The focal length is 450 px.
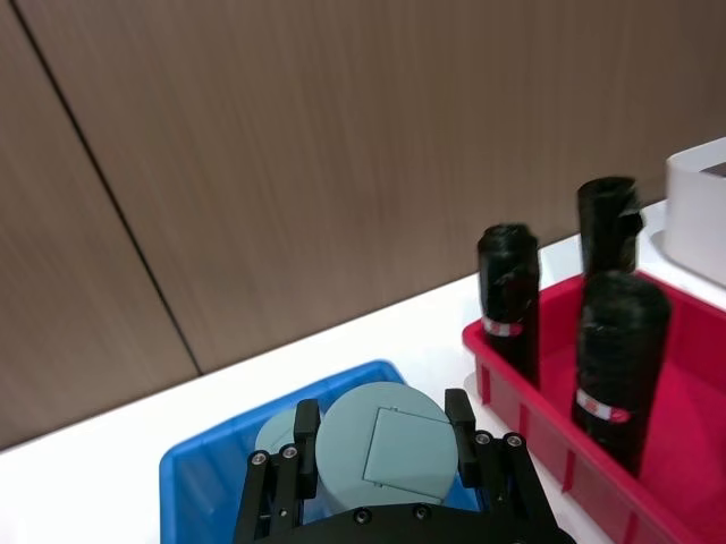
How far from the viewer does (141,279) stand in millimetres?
406

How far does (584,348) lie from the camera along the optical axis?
0.235 meters

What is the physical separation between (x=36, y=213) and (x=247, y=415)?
23.5 cm

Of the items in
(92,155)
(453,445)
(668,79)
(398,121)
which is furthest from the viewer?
(668,79)

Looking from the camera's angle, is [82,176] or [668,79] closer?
[82,176]

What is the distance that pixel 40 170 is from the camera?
1.124 feet

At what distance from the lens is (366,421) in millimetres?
161

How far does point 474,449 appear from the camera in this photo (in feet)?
0.505

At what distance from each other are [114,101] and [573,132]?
0.479 meters

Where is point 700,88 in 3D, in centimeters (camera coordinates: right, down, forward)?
(43.3, -22.9, 57.1)

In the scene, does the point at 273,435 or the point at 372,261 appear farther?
the point at 372,261

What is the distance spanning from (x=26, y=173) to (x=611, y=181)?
1.469ft

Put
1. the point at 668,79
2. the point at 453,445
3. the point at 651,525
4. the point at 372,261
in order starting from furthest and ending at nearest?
the point at 668,79
the point at 372,261
the point at 651,525
the point at 453,445

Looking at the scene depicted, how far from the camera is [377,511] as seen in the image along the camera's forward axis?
0.422 ft

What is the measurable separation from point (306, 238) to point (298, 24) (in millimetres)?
193

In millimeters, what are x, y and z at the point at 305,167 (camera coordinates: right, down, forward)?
(-56, -93, 423)

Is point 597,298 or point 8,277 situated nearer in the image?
point 597,298

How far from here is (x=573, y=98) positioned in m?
0.505

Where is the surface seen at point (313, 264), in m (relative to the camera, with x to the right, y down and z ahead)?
(-0.054, -0.001, 0.470)

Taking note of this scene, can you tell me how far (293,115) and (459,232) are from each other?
0.776ft

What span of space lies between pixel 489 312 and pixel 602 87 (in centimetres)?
36.2

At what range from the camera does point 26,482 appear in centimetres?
38.6

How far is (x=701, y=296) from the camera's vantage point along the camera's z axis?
45.4 centimetres
